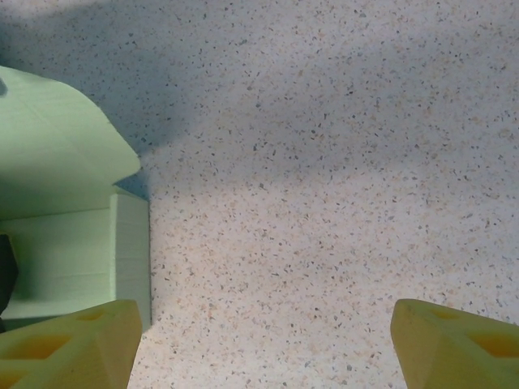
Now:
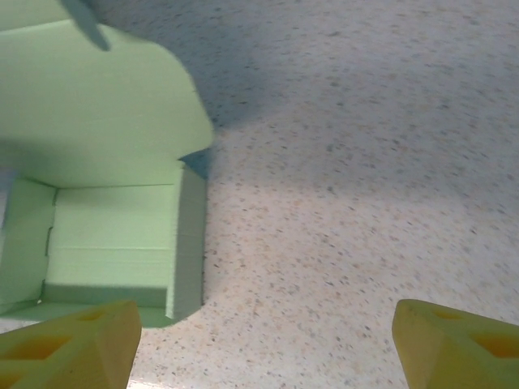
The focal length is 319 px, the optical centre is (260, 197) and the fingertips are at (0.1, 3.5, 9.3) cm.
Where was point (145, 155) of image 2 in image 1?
[73, 183]
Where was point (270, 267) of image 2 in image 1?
[218, 270]
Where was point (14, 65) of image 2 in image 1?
out of view
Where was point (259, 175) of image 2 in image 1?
[194, 184]
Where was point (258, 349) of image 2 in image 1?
[219, 352]
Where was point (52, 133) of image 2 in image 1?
out of view
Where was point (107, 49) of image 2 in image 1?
[5, 92]
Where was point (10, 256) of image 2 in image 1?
out of view
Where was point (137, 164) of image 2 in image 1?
[68, 193]
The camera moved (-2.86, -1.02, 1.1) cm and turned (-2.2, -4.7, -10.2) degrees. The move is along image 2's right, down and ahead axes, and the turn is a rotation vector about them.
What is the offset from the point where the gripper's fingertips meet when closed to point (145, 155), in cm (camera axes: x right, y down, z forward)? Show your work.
Same point in image 1: (73, 183)
Lens distortion: small
Corrected for the turn = (73, 183) rotated by (2.2, 4.7, 10.2) degrees = (112, 142)
Parallax in x = 112 - 145 = -33 px
Pixels from centre = 112 - 260 = -148 px
Depth = (focal length * move right - pixels from centre * move ahead) / parallax = (319 * (-2.86) - (-148) * 1.1) / (-33) = (-912.34 - (-162.8)) / (-33) = -749.54 / (-33) = 22.7 cm
Right of the camera = (x - centre x) * depth / focal length = (145 - 260) * 22.7 / 319 = -8.2 cm
Down from the camera = (y - centre y) * depth / focal length = (155 - 197) * 22.7 / 319 = -3.0 cm
Offset = (right, down, depth) - fingertips = (-8.2, -3.0, 22.7) - (0.1, 3.5, 9.3) = (-8.3, -6.5, 13.4) cm
Between the fingers? no
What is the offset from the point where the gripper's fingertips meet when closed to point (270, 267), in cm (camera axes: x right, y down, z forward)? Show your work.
Same point in image 1: (218, 270)
Lens distortion: small
Corrected for the turn = (218, 270) rotated by (2.2, 4.7, 10.2) degrees = (234, 251)
Parallax in x = 234 - 270 = -36 px
Pixels from centre = 234 - 260 = -26 px
Depth = (focal length * move right - pixels from centre * move ahead) / parallax = (319 * (-2.86) - (-26) * 1.1) / (-36) = (-912.34 - (-28.6)) / (-36) = -883.74 / (-36) = 24.5 cm
Right of the camera = (x - centre x) * depth / focal length = (270 - 260) * 24.5 / 319 = 0.8 cm
Down from the camera = (y - centre y) * depth / focal length = (267 - 197) * 24.5 / 319 = 5.4 cm
Offset = (right, down, depth) - fingertips = (0.8, 5.4, 24.5) - (0.1, 3.5, 9.3) = (0.7, 1.9, 15.2) cm
Between the fingers? no
